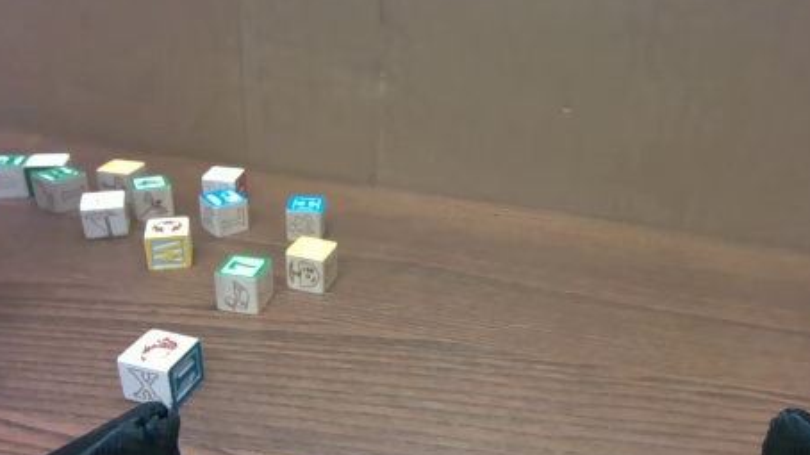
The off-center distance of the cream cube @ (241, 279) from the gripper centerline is 174 mm to the left.
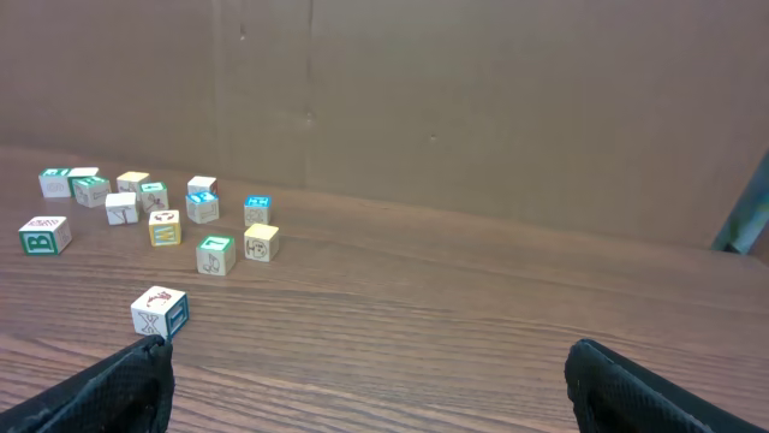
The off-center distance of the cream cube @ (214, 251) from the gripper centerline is 174 mm to the left.
